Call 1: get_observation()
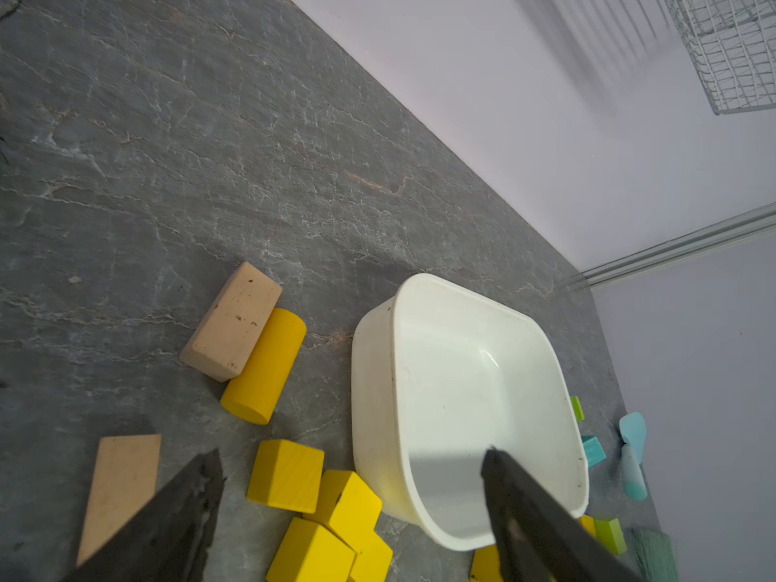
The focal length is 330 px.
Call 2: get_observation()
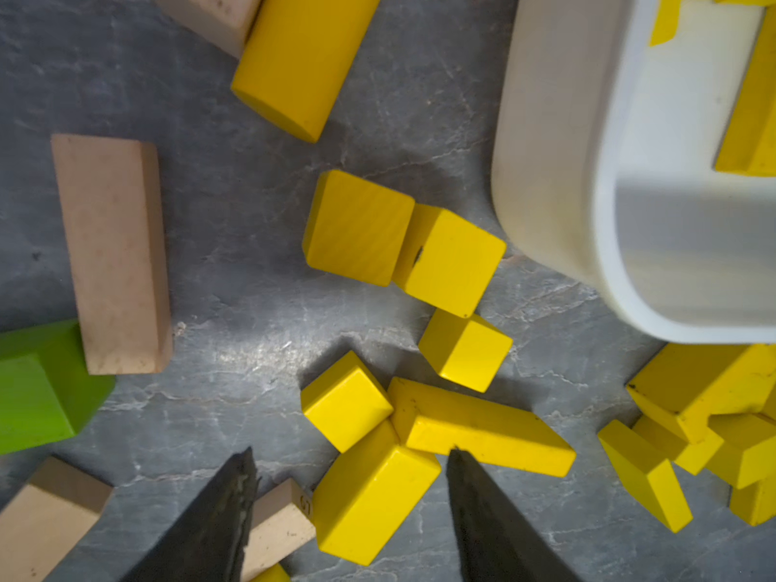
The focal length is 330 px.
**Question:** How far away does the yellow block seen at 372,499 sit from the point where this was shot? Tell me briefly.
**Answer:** That's 13.9 cm.

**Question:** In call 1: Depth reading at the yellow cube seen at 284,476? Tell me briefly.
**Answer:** The yellow cube seen at 284,476 sits about 17.2 cm away.

